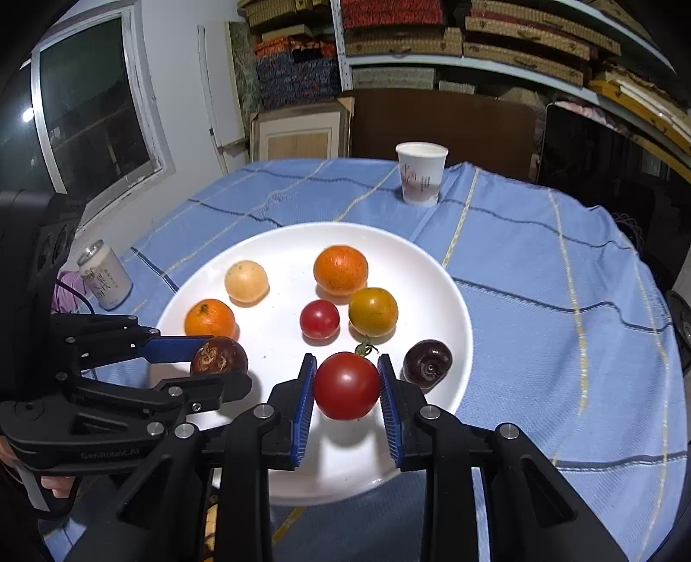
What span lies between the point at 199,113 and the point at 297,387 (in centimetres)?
155.2

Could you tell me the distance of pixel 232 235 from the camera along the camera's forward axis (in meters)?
0.35

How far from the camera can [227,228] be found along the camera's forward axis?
37.4 cm

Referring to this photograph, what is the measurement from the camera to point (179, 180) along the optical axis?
1096 mm

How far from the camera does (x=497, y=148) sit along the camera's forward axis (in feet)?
2.81

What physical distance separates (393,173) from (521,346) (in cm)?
38.2

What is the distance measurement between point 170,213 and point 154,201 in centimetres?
89.6

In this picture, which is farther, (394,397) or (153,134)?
(153,134)

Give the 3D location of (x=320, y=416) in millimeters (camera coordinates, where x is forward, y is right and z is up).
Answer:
(164, -18, -81)

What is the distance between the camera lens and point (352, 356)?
110 millimetres

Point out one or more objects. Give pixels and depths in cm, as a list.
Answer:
- dark plum (427,361): 15.5 cm
- tomato (346,384): 10.0 cm

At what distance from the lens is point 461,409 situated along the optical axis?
16.2cm

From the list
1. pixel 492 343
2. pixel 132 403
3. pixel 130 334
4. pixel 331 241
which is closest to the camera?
pixel 132 403

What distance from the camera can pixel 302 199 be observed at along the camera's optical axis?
409 mm

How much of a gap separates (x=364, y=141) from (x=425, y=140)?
0.956ft

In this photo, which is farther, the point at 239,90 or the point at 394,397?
the point at 239,90

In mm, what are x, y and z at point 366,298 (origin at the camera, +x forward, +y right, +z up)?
(189, 14, -3)

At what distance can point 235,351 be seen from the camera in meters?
0.15
